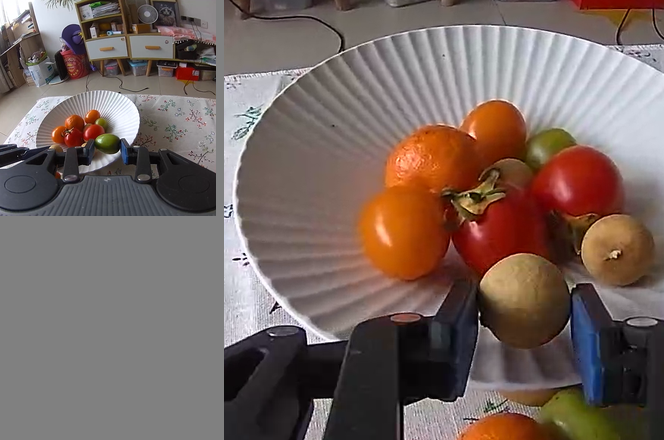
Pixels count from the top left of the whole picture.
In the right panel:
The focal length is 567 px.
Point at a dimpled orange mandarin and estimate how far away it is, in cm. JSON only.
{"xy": [435, 159], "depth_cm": 20.9}
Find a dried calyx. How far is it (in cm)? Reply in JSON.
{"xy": [481, 199], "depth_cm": 19.3}
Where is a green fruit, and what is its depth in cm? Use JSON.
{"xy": [578, 420], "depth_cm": 15.6}
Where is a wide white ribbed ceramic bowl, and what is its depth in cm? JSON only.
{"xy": [298, 178], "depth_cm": 21.4}
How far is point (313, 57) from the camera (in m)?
0.960
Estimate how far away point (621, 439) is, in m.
0.154
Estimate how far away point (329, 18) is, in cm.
107.3
